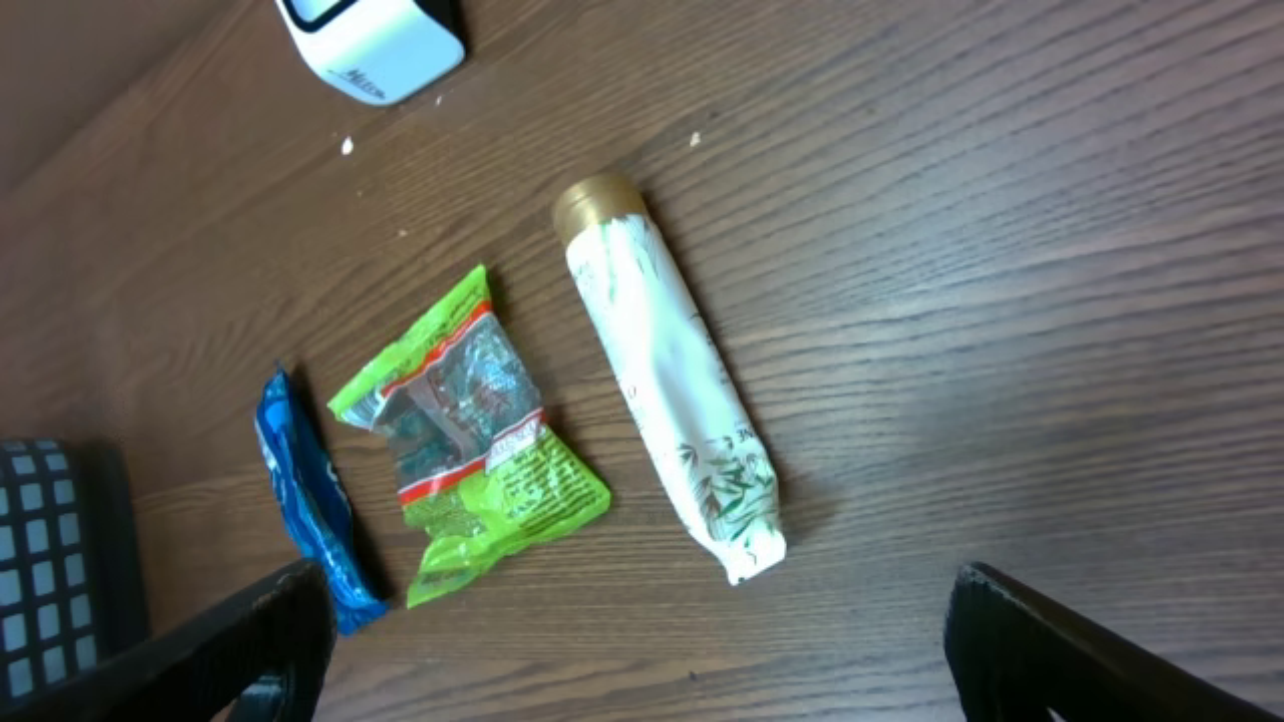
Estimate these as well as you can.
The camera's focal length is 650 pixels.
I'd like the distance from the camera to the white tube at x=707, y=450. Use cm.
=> Estimated at 30.0 centimeters.
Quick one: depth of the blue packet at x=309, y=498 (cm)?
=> I'd say 45.1 centimeters.
